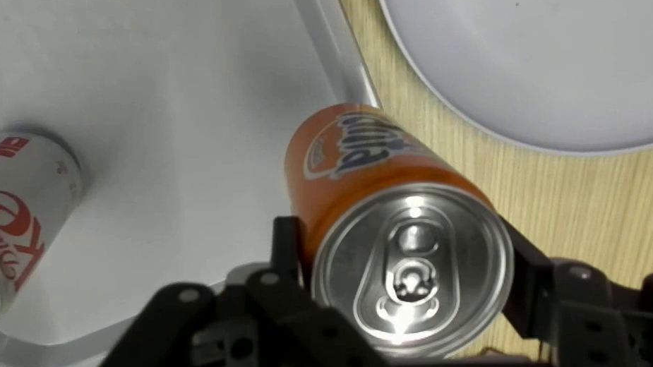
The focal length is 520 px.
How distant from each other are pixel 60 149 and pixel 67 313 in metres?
0.12

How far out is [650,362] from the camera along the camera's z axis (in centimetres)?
12.4

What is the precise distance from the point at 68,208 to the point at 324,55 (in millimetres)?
156

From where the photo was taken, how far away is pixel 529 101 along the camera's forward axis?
29.0 cm

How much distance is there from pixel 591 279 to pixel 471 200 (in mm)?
33

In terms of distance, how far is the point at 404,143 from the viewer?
0.528 ft

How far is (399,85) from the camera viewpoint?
0.28m

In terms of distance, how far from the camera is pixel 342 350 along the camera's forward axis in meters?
0.09

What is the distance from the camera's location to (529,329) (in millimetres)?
141

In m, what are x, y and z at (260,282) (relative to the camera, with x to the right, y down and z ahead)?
(-0.015, 0.023, 0.118)

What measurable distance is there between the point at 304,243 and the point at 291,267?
15mm

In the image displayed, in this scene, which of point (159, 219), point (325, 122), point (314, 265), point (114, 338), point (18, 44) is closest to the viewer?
point (314, 265)

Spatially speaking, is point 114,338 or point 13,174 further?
point 114,338

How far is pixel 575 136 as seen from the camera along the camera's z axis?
0.30 meters

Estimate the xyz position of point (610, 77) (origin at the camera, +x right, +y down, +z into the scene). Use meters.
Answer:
(0.153, -0.058, 0.291)

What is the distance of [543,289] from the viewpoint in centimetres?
13.2

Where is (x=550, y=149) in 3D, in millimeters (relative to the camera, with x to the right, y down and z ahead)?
(123, -19, 292)

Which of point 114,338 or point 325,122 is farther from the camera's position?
point 114,338

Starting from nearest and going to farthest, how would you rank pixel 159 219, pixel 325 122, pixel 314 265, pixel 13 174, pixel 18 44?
pixel 314 265 < pixel 325 122 < pixel 13 174 < pixel 18 44 < pixel 159 219

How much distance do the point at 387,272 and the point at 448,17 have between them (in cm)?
17.0

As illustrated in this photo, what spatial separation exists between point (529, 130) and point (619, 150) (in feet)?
0.17

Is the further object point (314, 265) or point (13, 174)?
point (13, 174)

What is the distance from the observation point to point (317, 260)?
0.453 feet
